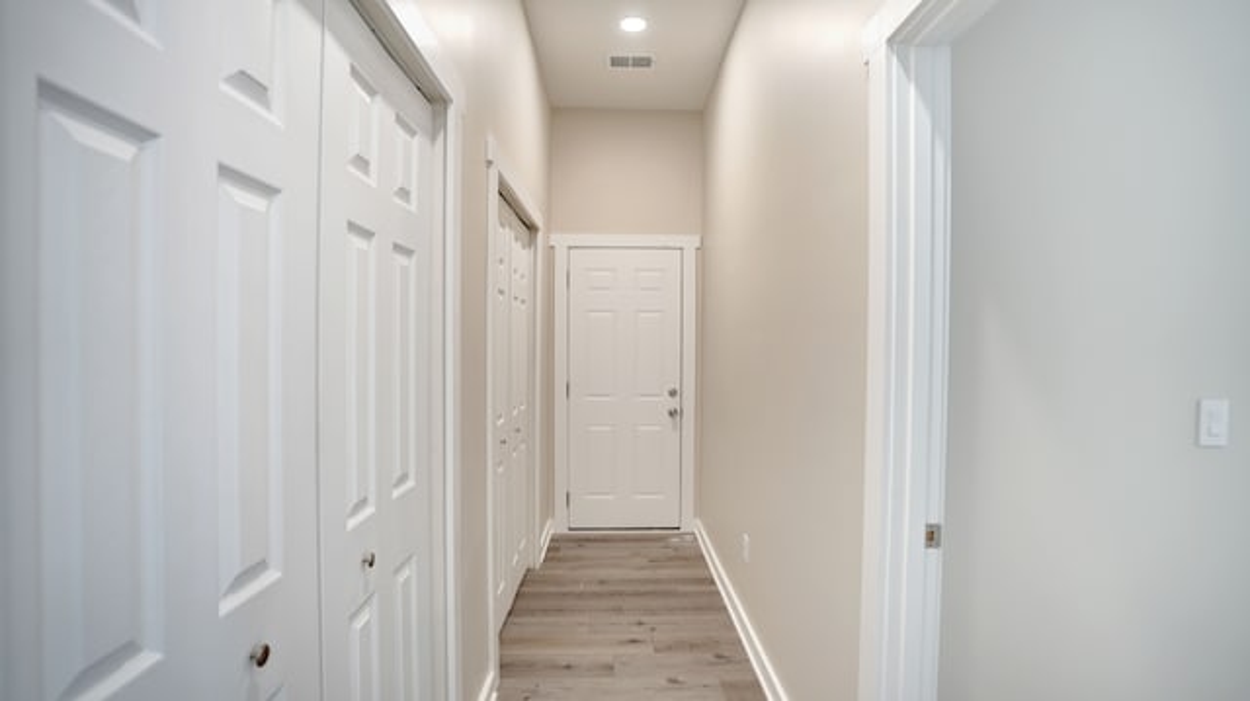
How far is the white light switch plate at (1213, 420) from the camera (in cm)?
147.0
